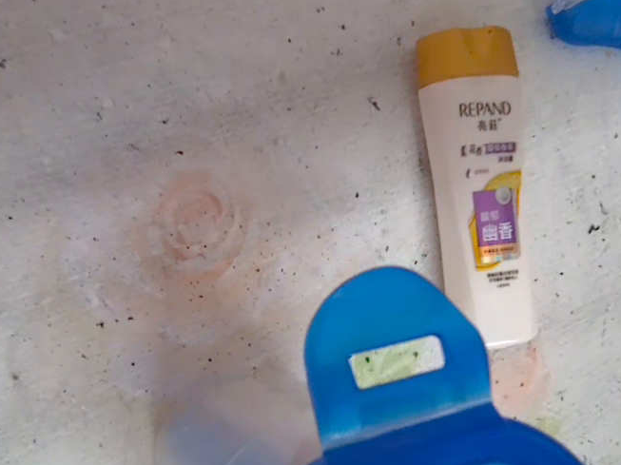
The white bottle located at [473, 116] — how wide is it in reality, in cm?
3.4 cm
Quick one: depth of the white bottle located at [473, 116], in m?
0.251 m
